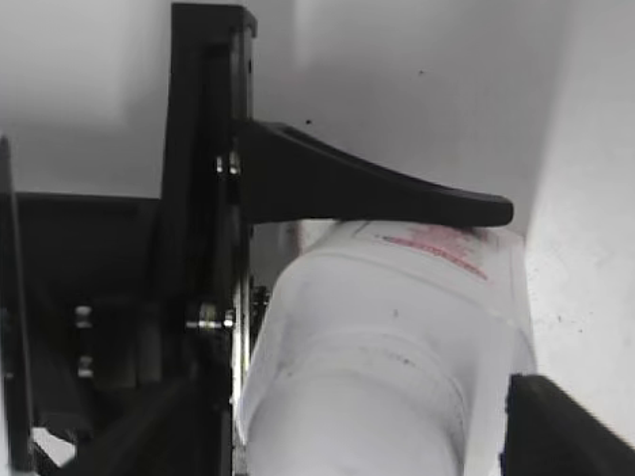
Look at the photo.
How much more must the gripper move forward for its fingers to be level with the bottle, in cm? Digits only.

0.7

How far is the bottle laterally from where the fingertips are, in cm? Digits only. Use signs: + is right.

+0.8

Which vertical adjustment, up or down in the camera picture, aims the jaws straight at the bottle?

up

